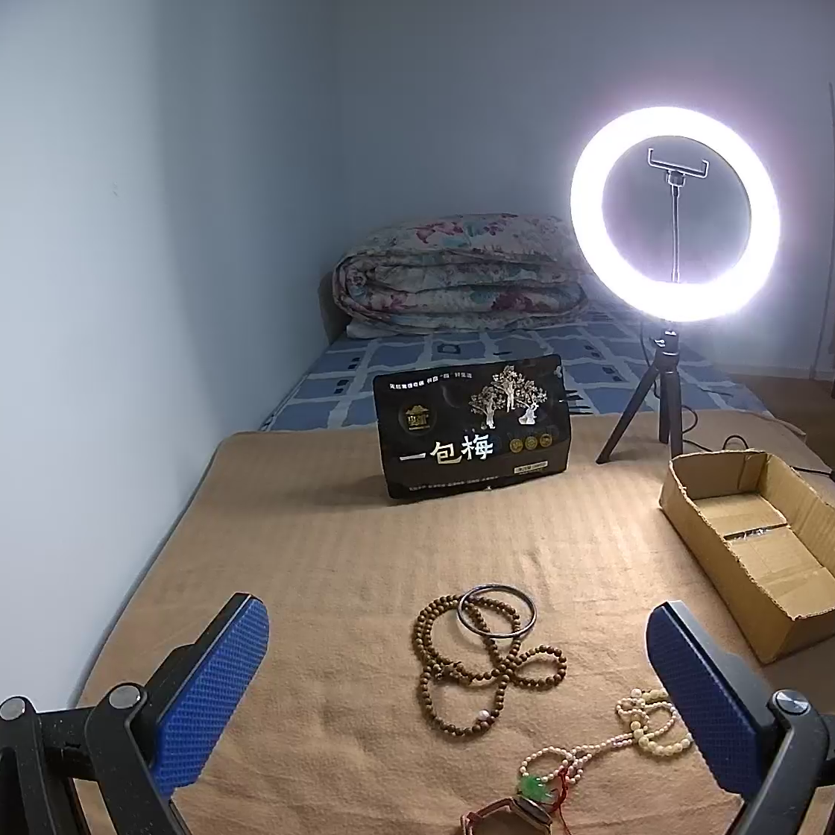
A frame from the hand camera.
What's the depth to the folded quilt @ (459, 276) (m)? Round it. Use a full sentence.
Along the camera's viewing axis, the folded quilt is 1.18 metres out.
Does the black snack bag measure less than 0.1 metres from side to side?
Nope.
Next, the distance between the tripod @ (669, 359) and the brown-strapped watch @ (504, 828). (in m) Round it. Use a full sentence.
The straight-line distance between the tripod and the brown-strapped watch is 0.53 metres.
What is the longest measurement of the black snack bag (m)? Round it. Use a full sentence.
The estimated length of the black snack bag is 0.24 metres.
If I'm looking through this camera, how far away is the tripod (m)? Round it. Use a full sentence.
The tripod has a depth from the camera of 0.52 metres.
Quick one: the brown-strapped watch or the black snack bag, which is farther out from the camera? Use a full sentence.
Of the black snack bag and the brown-strapped watch, the one farther from the camera is the black snack bag.
